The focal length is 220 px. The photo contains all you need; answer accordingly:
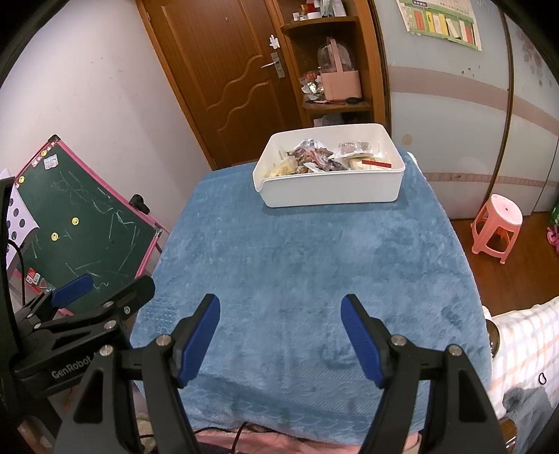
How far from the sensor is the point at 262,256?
40.0cm

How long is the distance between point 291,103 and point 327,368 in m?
1.502

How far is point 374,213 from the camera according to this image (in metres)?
0.393

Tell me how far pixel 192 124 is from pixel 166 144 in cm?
35.7

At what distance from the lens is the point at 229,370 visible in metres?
0.275

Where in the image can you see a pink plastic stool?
(498, 224)

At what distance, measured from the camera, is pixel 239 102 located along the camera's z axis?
4.195 feet

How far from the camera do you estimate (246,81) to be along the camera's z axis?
114.6cm

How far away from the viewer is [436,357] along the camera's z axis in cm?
6.2

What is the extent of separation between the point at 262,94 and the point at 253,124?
0.817 feet

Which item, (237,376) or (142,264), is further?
(142,264)

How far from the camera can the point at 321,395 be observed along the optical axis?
0.223 m

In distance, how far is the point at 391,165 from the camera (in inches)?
15.97

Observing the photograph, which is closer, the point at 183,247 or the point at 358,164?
the point at 358,164

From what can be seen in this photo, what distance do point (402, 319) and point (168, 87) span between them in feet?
5.954

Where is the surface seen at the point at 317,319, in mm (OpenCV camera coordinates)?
(55, 116, 297)

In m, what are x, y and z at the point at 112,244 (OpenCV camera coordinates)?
(-0.618, 0.016, 0.613)
